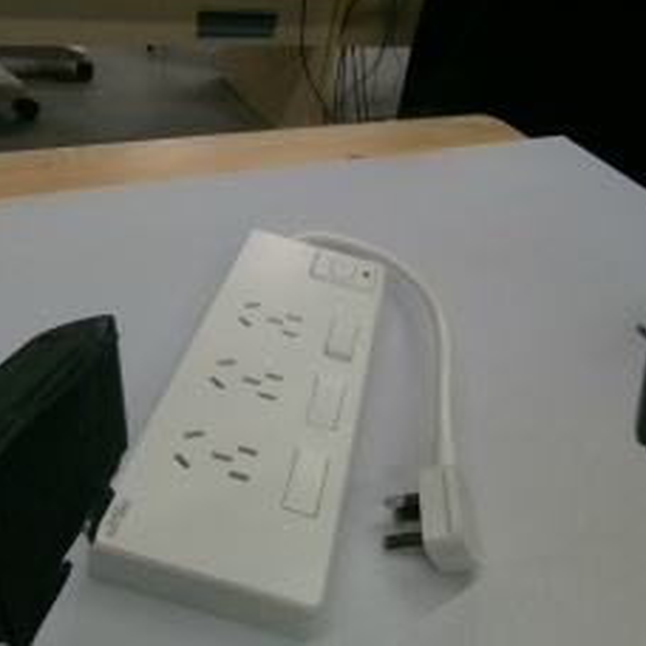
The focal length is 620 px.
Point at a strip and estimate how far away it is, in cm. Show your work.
Position in the image: (262, 420)
Edge pixels: (161, 399), (350, 452)
Size in pixels = sqrt((350 - 161)^2 + (452 - 399)^2) = 196 px
Real size: about 8.4 cm
Distance = focal length * real size / size in pixels = 620 * 8.4 / 196 = 26.6 cm
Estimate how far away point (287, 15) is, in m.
1.521
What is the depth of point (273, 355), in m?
0.298
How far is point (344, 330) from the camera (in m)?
0.321
